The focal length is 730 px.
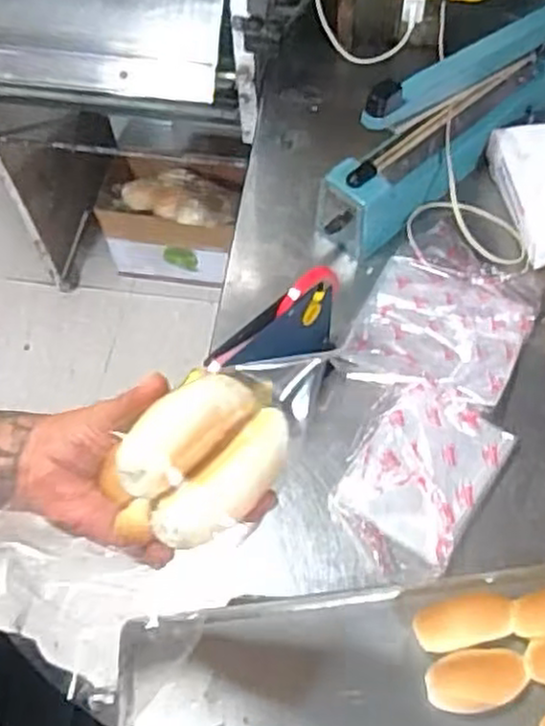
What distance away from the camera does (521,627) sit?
2.022 feet

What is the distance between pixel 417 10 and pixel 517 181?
0.774ft

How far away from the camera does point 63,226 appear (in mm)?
1724

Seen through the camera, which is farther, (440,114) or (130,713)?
(440,114)

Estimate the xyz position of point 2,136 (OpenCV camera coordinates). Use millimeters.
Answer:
(-489, -415, 1363)

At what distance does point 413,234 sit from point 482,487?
326 mm

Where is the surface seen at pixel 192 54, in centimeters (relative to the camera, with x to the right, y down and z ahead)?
(-10.9, -42.8, 101.0)

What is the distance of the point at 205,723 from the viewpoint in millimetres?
613

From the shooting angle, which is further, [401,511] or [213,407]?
[401,511]

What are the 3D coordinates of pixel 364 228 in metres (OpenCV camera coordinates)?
(0.113, -0.163, 0.868)

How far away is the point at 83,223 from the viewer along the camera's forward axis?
172.0 cm

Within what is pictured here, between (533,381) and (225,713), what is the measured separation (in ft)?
1.50

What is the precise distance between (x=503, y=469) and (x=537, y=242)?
272 mm

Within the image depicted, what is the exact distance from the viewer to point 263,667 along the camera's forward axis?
0.63 metres

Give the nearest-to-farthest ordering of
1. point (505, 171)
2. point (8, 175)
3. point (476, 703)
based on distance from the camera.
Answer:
point (476, 703)
point (505, 171)
point (8, 175)

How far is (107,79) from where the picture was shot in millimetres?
1030

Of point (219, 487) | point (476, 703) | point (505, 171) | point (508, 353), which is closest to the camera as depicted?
point (219, 487)

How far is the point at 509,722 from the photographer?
1.942ft

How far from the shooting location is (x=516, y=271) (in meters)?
0.83

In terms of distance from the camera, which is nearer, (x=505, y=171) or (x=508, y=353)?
(x=508, y=353)

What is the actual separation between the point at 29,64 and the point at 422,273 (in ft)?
2.07

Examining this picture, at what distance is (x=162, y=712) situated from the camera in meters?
0.62

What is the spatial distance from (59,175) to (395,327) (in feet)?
3.77
